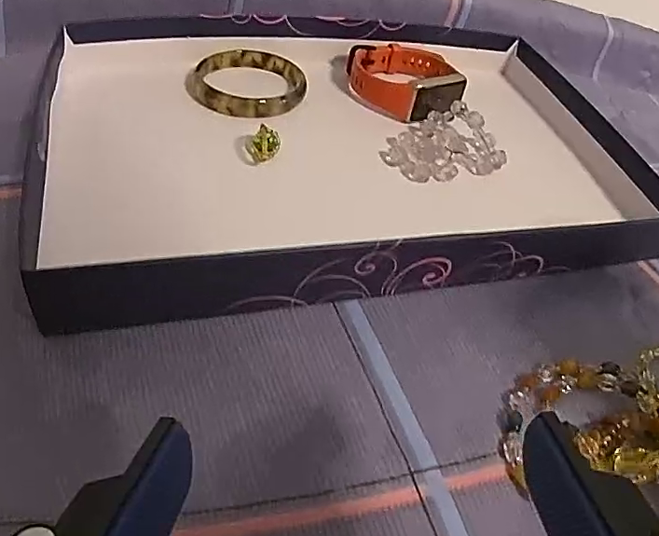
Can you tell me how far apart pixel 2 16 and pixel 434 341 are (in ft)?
1.08

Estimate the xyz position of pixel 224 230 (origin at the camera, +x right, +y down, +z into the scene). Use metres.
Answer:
(-0.042, -0.015, 0.224)

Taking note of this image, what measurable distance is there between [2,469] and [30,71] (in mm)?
233

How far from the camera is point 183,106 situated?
277mm

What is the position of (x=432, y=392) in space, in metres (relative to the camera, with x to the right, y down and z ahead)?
(0.035, 0.043, 0.191)

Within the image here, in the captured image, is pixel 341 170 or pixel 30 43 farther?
pixel 30 43

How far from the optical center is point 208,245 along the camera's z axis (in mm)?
217

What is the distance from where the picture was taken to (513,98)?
360 millimetres

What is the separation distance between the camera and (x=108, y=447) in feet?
0.51

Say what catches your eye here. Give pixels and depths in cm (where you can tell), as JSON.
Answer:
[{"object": "orange watch", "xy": [404, 78]}, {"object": "dark blue tray", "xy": [260, 283], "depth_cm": 18.9}, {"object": "green bangle", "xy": [250, 81]}, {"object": "clear bead bracelet", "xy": [442, 149]}, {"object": "small green ring", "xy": [262, 142]}]

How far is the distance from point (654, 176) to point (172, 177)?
0.809 feet

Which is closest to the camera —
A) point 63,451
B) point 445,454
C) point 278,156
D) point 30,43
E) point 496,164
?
point 63,451

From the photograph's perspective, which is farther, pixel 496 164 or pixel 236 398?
pixel 496 164

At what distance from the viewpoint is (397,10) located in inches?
15.36

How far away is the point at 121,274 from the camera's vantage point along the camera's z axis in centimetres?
16.6

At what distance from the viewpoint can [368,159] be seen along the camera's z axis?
0.28m

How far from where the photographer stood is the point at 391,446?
0.571ft

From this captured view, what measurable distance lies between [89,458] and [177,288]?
0.198 ft
